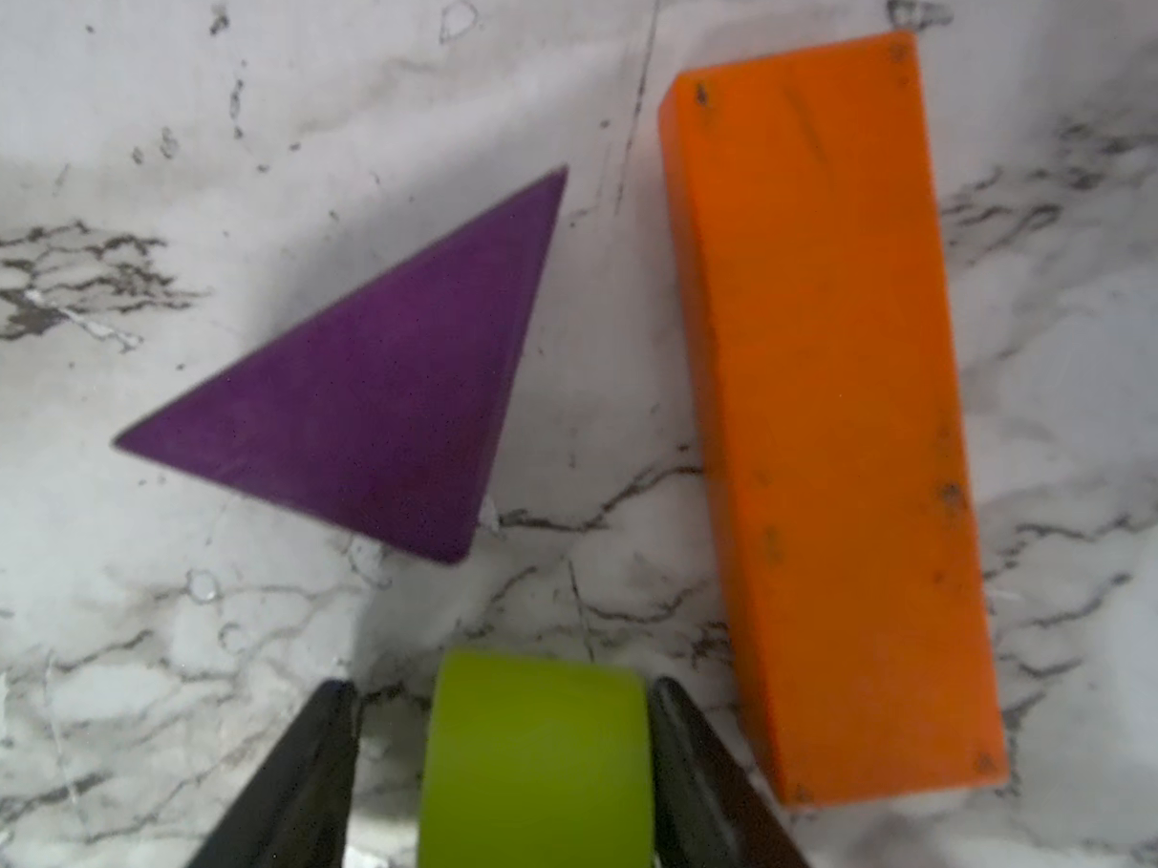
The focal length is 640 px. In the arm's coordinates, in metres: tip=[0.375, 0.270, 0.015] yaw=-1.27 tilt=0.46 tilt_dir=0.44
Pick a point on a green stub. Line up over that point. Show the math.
Green stub: pixel (538, 798)
Going straight down, the gripper lands at: (504, 729)
Offset right in the picture: about 0.005 m
Offset up in the picture: about 0.002 m
Picture right, in the arm's axes = (cos(yaw), sin(yaw)) = (cos(-1.27), sin(-1.27)) = (0.296, -0.955)
Picture up, in the arm's axes = (-sin(yaw), cos(yaw)) = (0.955, 0.296)
Move = offset right * picture right + offset up * picture up = 0.005 * (0.296, -0.955) + 0.002 * (0.955, 0.296) = (0.003, -0.004) m
New position = tip + move = (0.375, 0.270) + (0.003, -0.004) = (0.378, 0.266) m
Distance to move = sqrt(0.003^2 + (-0.004)^2) = 0.005 m
Already lined up (within 0.02 m)? 0.005 < 0.02, so yes
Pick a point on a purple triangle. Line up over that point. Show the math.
Purple triangle: pixel (378, 390)
Going straight down, the gripper lands at: (504, 729)
Offset right in the picture: about -0.012 m
Offset up in the picture: about 0.048 m
Picture right, in the arm's axes = (cos(yaw), sin(yaw)) = (cos(-1.27), sin(-1.27)) = (0.296, -0.955)
Picture up, in the arm's axes = (-sin(yaw), cos(yaw)) = (0.955, 0.296)
Move = offset right * picture right + offset up * picture up = -0.012 * (0.296, -0.955) + 0.048 * (0.955, 0.296) = (0.042, 0.026) m
New position = tip + move = (0.375, 0.270) + (0.042, 0.026) = (0.417, 0.296) m
Distance to move = sqrt(0.042^2 + 0.026^2) = 0.049 m
Already lined up (within 0.02 m)? 0.049 >= 0.02, so no
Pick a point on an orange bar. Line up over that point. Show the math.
Orange bar: pixel (835, 420)
Going straight down, the gripper lands at: (504, 729)
Offset right in the picture: about 0.041 m
Offset up in the picture: about 0.045 m
Picture right, in the arm's axes = (cos(yaw), sin(yaw)) = (cos(-1.27), sin(-1.27)) = (0.296, -0.955)
Picture up, in the arm's axes = (-sin(yaw), cos(yaw)) = (0.955, 0.296)
Move = offset right * picture right + offset up * picture up = 0.041 * (0.296, -0.955) + 0.045 * (0.955, 0.296) = (0.055, -0.026) m
New position = tip + move = (0.375, 0.270) + (0.055, -0.026) = (0.430, 0.244) m
Distance to move = sqrt(0.055^2 + (-0.026)^2) = 0.061 m
Already lined up (within 0.02 m)? 0.061 >= 0.02, so no
